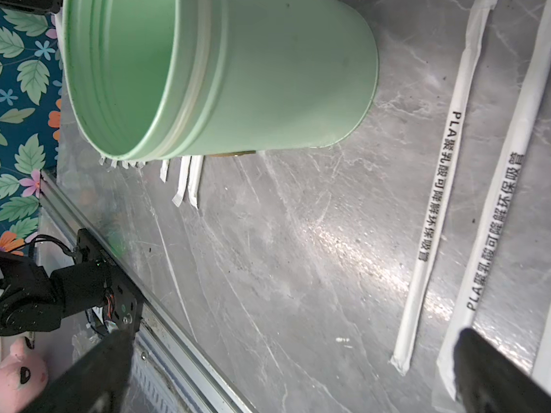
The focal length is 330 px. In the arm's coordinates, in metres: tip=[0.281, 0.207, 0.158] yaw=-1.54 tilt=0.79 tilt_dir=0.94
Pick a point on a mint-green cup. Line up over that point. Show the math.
Mint-green cup: at (217, 58)
Spot straight below the gripper: (425, 245)
Error right in the picture ~ -0.035 m
Error up in the picture ~ 0.085 m
Picture right, in the arm's axes = (cos(yaw), sin(yaw)) = (cos(-1.54), sin(-1.54)) = (0.031, -1.000)
Picture up, in the arm's axes = (-sin(yaw), cos(yaw)) = (1.000, 0.031)
Move = error right * picture right + error up * picture up = -0.035 * (0.031, -1.000) + 0.085 * (1.000, 0.031) = (0.084, 0.038) m
New position = tip + move = (0.281, 0.207) + (0.084, 0.038) = (0.365, 0.245) m
Length of the move = sqrt(0.084**2 + 0.038**2) = 0.092 m
Lined up before the move (within 0.02 m)? 0.092 >= 0.02, so no
